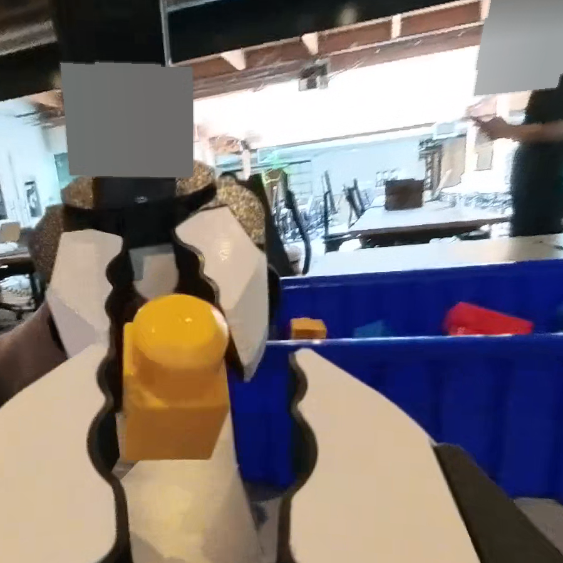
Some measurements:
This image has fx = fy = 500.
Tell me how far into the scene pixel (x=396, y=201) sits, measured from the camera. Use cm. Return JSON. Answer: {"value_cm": 506.7}
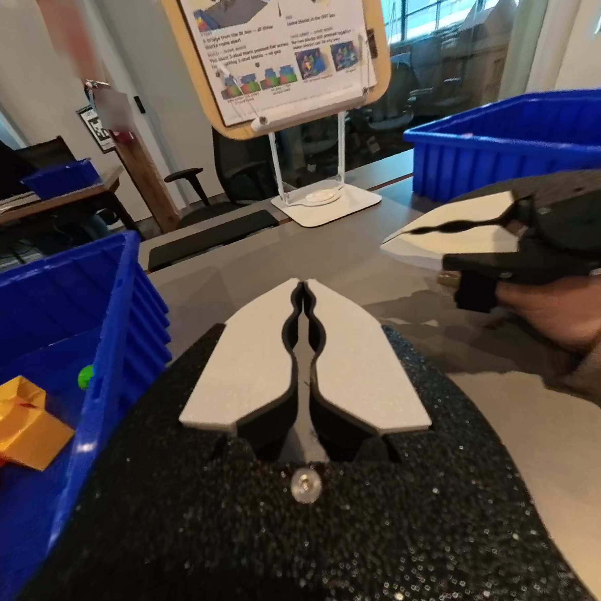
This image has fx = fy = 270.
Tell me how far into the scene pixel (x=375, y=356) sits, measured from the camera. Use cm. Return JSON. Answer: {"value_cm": 8.3}
